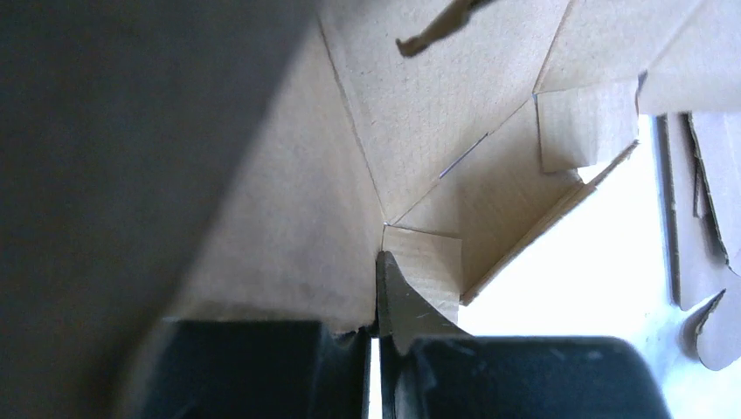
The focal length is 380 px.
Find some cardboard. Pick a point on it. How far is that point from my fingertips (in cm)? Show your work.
Where the fingertips would meet: pixel (376, 258), depth ≈ 14.9 cm
Cardboard: pixel (587, 117), depth ≈ 17.9 cm
Forward = object depth - fingertip depth = 17.9 - 14.9 = 3.0 cm
Right of the fingertips ≈ 10.0 cm
Down from the fingertips ≈ -6.3 cm
Distance = √(forward² + right² + down²) = √(3.0² + 10.0² + (-6.3)²) = 12.2 cm
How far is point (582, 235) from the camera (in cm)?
20.7
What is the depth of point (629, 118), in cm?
18.7
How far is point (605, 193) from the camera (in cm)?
20.8
